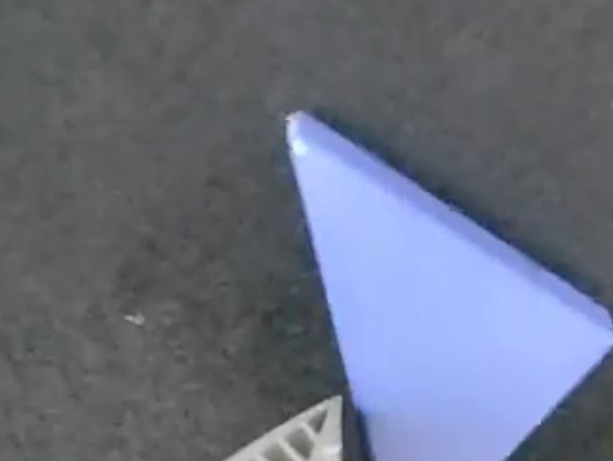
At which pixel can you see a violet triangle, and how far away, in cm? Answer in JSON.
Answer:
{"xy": [440, 322], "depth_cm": 10.6}

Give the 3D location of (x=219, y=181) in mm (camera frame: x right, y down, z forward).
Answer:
(-10, -6, 105)

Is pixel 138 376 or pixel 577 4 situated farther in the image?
pixel 138 376

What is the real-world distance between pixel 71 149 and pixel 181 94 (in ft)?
0.050

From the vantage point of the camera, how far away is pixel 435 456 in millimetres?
115

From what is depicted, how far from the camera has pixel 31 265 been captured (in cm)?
11.3

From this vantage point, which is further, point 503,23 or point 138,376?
point 138,376

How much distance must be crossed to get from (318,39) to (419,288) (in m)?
0.031

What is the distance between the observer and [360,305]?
0.106m

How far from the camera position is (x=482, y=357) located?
10.7 centimetres

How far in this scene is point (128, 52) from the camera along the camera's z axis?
0.100 metres

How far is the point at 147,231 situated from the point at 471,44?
45mm

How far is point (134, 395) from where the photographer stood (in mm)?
119

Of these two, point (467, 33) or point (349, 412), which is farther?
point (349, 412)

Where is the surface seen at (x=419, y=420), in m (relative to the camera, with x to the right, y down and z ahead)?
(0.015, 0.025, 0.113)

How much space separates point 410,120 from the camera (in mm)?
98

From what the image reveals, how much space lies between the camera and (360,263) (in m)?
0.103

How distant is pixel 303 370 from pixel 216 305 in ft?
0.047
